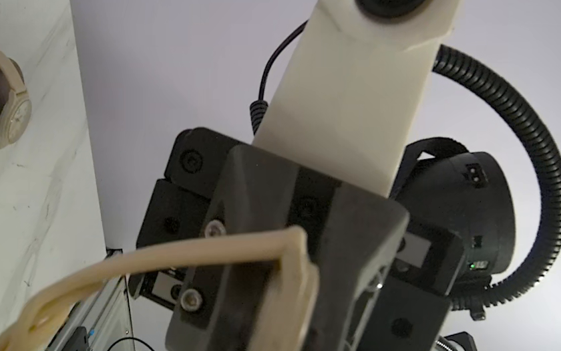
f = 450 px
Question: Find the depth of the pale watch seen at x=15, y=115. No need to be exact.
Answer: 26 centimetres.

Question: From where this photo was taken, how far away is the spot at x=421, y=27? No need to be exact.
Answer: 14 centimetres.

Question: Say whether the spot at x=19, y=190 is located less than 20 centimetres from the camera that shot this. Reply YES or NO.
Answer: NO.

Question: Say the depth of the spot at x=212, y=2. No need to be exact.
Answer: 68 centimetres.

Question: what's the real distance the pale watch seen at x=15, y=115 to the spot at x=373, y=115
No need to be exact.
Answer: 22 centimetres.

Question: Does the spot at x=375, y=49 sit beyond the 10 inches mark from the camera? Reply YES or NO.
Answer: NO.

